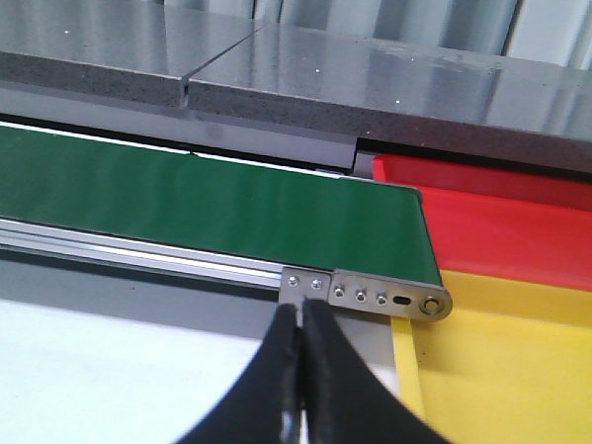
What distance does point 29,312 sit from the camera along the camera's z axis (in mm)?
358

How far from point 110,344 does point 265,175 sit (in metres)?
0.189

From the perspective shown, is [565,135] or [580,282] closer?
[580,282]

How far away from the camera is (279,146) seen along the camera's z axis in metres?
0.641

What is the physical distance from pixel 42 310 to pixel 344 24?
1038 millimetres

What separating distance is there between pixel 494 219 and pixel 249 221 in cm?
33.5

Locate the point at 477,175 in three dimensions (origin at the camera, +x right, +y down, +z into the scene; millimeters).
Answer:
(228, -58, 611)

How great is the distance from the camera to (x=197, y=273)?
33.4cm

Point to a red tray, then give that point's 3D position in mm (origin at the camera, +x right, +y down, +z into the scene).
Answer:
(518, 233), at (247, 13, 544)

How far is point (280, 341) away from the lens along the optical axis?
3.67 inches

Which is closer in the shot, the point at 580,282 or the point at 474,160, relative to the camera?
the point at 580,282

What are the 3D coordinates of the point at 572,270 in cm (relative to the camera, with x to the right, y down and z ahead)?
(27.5, 4.8, 48.8)

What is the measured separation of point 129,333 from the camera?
351 millimetres

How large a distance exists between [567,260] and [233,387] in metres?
0.515

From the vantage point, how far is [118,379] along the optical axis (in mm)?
317

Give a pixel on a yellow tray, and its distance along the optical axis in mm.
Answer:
(523, 368), 361 mm

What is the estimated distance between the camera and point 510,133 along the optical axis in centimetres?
57.2

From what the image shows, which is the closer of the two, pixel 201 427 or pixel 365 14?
pixel 201 427

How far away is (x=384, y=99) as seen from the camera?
0.629 meters
